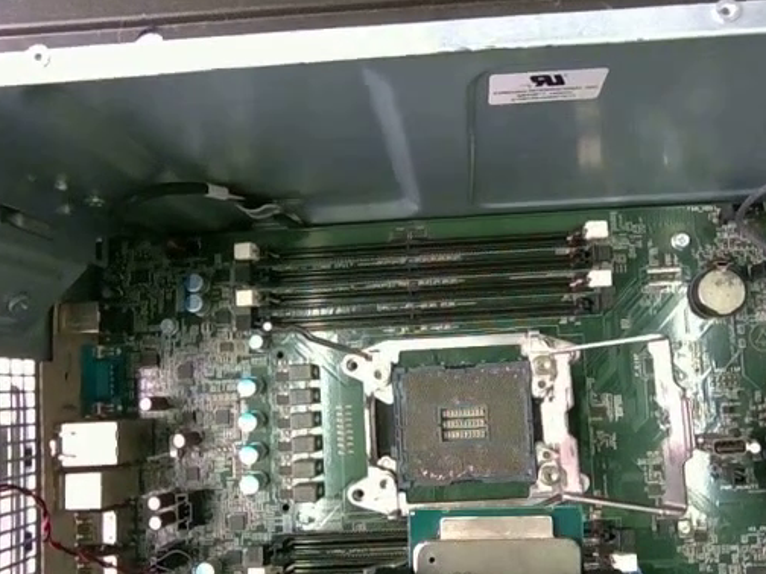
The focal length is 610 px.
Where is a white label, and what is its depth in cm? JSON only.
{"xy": [543, 85], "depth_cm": 15.7}
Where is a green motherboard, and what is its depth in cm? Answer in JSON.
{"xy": [205, 313], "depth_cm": 26.7}
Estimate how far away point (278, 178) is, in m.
0.220
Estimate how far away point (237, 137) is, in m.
0.184
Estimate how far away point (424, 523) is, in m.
0.156
